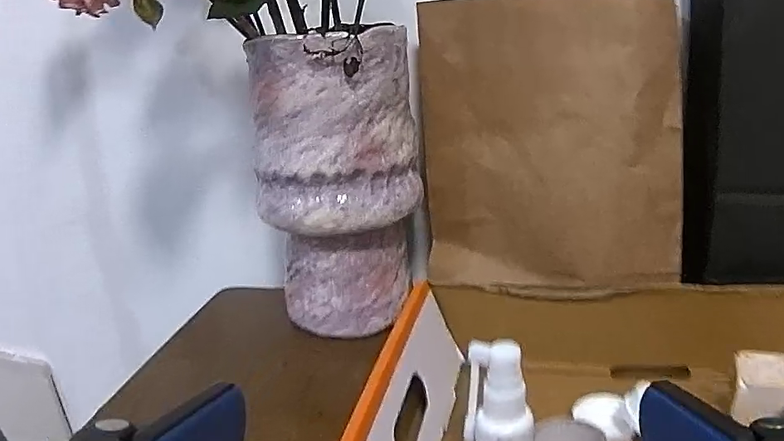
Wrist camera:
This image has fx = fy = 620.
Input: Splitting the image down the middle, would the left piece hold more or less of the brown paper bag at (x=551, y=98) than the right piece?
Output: Less
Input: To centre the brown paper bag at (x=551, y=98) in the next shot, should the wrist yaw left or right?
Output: Right
